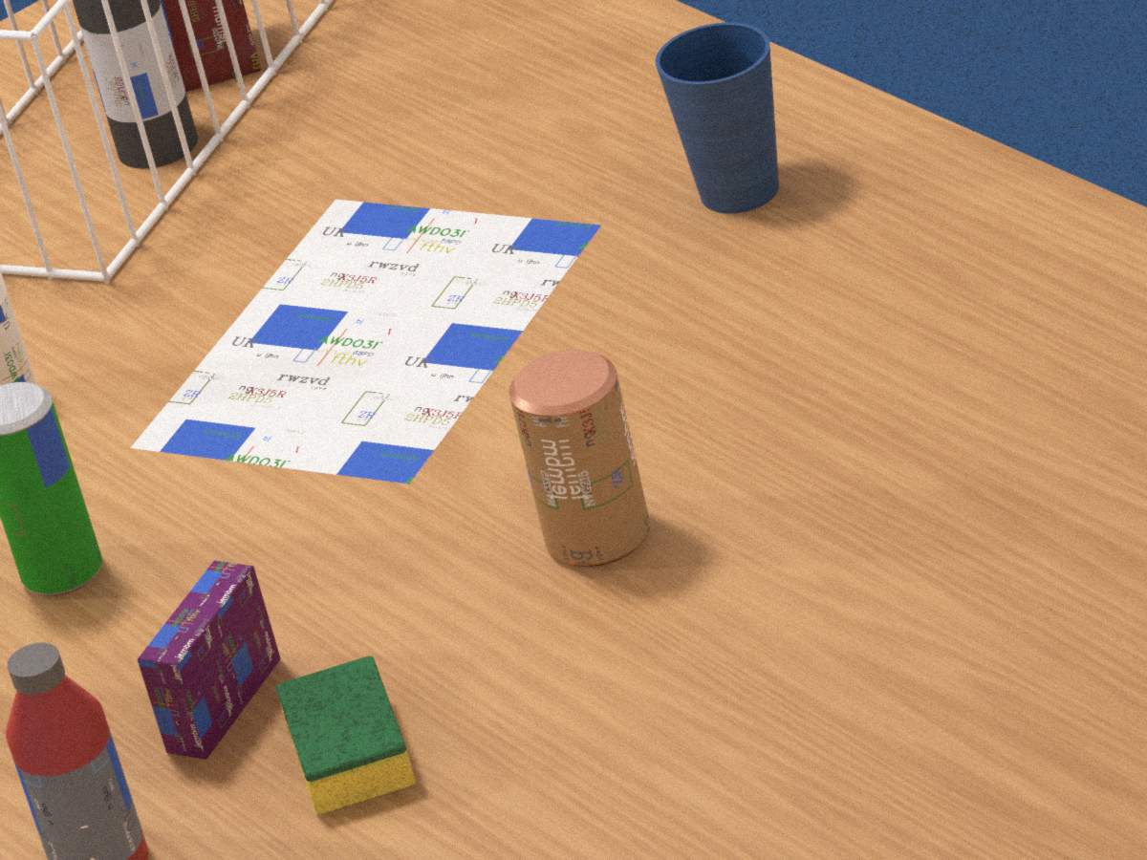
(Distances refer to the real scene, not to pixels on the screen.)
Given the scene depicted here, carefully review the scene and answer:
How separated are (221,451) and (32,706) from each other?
0.434 m

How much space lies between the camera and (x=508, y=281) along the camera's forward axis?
2905 millimetres

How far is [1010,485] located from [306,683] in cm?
44.6

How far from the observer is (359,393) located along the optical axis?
9.280ft

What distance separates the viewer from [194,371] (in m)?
2.888

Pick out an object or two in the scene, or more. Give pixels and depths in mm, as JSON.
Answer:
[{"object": "sponge", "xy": [345, 735], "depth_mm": 2487}, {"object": "bottle", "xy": [69, 763], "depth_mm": 2408}]

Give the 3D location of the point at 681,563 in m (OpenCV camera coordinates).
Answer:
(0.065, 0.081, 2.613)

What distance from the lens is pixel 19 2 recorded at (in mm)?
5233

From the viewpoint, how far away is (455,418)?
2.784 meters

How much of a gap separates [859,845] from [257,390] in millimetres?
657

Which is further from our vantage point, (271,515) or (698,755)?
(271,515)

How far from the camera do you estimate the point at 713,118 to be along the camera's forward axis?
9.407ft

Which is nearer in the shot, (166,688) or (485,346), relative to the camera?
(166,688)

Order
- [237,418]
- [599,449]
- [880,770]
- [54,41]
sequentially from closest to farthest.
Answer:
[880,770] → [599,449] → [237,418] → [54,41]

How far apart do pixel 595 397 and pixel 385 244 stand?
0.449 meters

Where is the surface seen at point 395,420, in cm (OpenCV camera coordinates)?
(-11.6, -0.6, 279.5)

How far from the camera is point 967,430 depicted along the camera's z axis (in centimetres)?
266.8

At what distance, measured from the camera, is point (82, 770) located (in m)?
2.414
